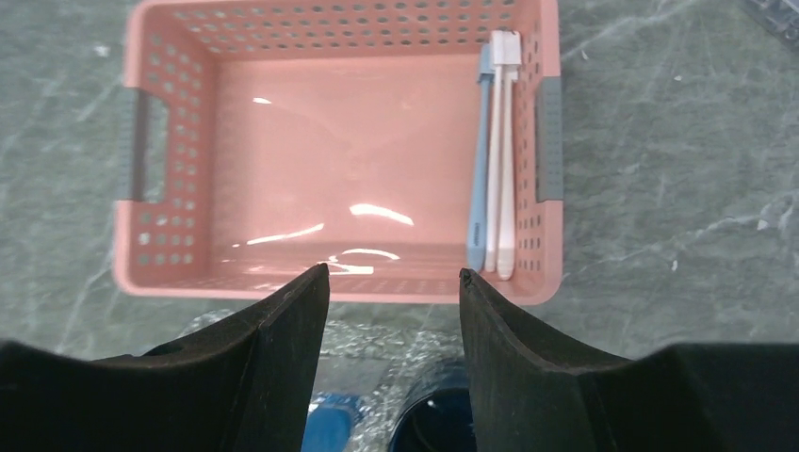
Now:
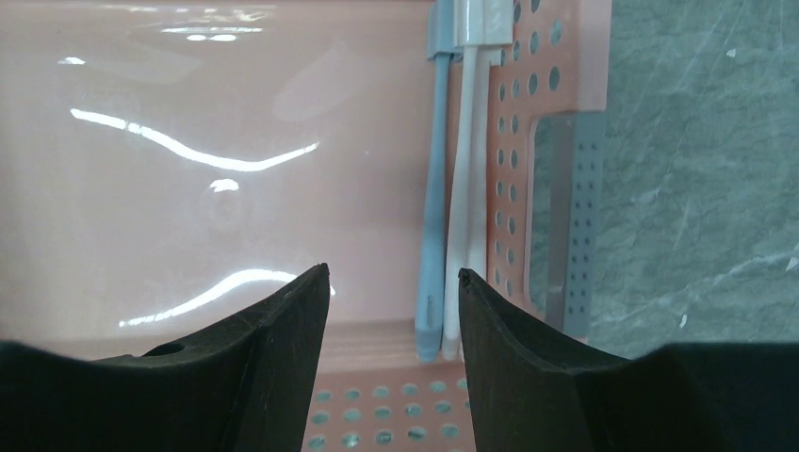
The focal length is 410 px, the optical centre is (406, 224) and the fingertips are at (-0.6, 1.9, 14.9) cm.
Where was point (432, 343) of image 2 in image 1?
[478, 257]
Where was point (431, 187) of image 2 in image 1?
[478, 154]
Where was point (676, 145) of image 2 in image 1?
[648, 135]
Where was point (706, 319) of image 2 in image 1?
[694, 265]
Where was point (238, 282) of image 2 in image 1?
[356, 211]
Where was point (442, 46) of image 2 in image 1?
[484, 71]
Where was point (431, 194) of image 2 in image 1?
[478, 158]
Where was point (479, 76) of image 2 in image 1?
[504, 85]
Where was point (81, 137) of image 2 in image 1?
[285, 123]
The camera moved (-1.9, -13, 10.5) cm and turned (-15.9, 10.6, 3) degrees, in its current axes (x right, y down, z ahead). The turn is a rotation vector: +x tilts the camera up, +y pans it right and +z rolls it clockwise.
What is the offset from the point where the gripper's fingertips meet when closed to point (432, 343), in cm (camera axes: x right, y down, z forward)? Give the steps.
In image 1: (478, 257)
Lens distortion: small
With the camera's turn undone = (478, 257) rotated by (15.9, -10.6, -3) degrees = (400, 140)
Shift in y = 140 - 343 = -203 px
Pixels from centre = 140 - 224 = -84 px
Depth = (focal length × move down - pixels from centre × move ahead) / shift = (410 × (-13) - (-84) × 10.5) / (-203) = (-5330 - (-882)) / (-203) = -4448 / (-203) = 21.9 cm
Right of the camera = (x - centre x) × depth / focal length = (432 - 406) × 21.9 / 410 = 1.4 cm
Down from the camera = (y - centre y) × depth / focal length = (343 - 224) × 21.9 / 410 = 6.4 cm
From the fingertips = (right, down, depth) - fingertips = (1.4, 6.4, 21.9) - (-0.6, 1.9, 14.9) = (2.0, 4.5, 7.0) cm
Between the fingers? no
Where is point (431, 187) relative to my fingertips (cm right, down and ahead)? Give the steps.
In image 1: (478, 154)
Lens distortion: small
With the camera's turn undone = (478, 154) rotated by (15.9, -10.6, -3) degrees = (397, 27)
Shift in y = 27 - 187 = -160 px
Pixels from centre = 27 - 224 = -197 px
Depth = (focal length × move down - pixels from centre × move ahead) / shift = (410 × (-13) - (-197) × 10.5) / (-160) = (-5330 - (-2068.5)) / (-160) = -3261.5 / (-160) = 20.4 cm
Right of the camera = (x - centre x) × depth / focal length = (431 - 406) × 20.4 / 410 = 1.2 cm
Down from the camera = (y - centre y) × depth / focal length = (187 - 224) × 20.4 / 410 = -1.8 cm
From the fingertips = (right, down, depth) - fingertips = (1.2, -1.8, 20.4) - (-0.6, 1.9, 14.9) = (1.8, -3.7, 5.5) cm
Between the fingers? no
